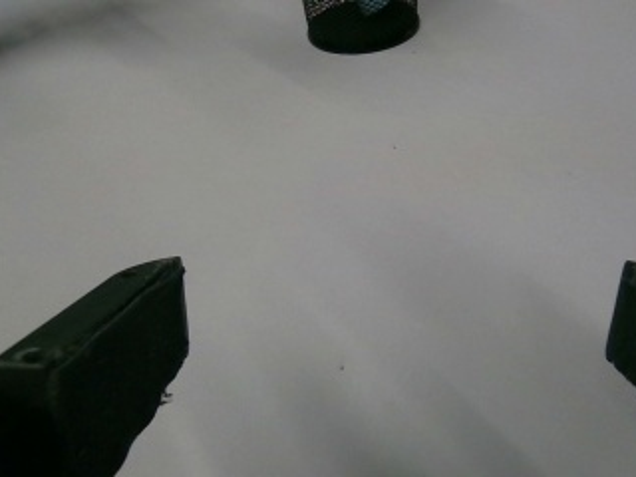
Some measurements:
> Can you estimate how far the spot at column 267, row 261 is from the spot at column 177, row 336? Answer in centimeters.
Roughly 9.8 cm in a straight line.
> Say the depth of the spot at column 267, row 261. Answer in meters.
About 0.185 m from the camera.
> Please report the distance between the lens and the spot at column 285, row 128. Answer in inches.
About 9.8 in.
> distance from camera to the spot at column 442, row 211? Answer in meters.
Maybe 0.183 m.
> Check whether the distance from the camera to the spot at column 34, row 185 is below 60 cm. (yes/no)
yes
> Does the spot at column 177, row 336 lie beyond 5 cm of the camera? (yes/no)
yes
